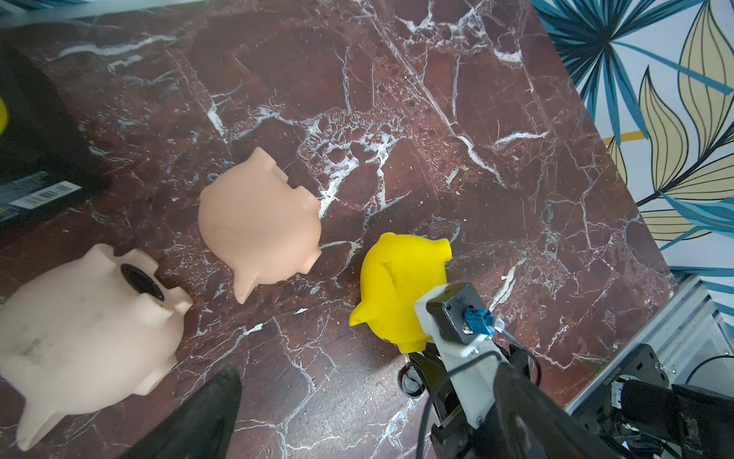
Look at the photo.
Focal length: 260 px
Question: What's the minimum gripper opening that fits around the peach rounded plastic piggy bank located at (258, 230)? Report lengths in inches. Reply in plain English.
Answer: From the image, the width of the peach rounded plastic piggy bank located at (258, 230) is estimated at 4.0 inches.

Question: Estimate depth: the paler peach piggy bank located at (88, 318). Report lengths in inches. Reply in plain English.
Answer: Looking through the camera, the paler peach piggy bank located at (88, 318) is about 7.2 inches away.

